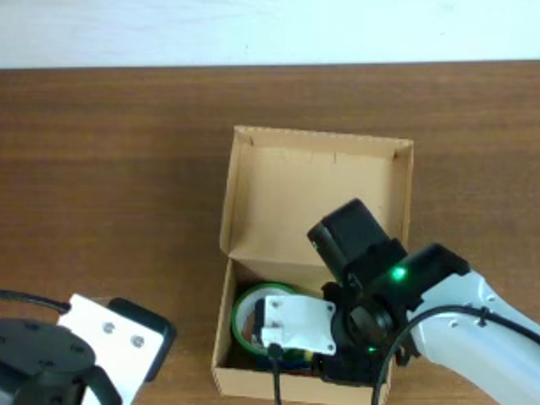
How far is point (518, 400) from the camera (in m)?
0.54
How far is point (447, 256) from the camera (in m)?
0.63
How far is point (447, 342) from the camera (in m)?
0.58
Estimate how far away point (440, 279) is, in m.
0.61
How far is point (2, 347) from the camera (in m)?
0.38
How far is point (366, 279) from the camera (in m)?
0.68
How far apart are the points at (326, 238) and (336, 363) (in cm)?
13.5
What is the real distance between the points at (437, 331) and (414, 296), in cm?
3.5
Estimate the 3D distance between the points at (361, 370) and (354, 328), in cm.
6.4
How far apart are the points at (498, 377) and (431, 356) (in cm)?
7.9
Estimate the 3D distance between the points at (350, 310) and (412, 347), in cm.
12.7
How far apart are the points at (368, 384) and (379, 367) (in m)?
0.02
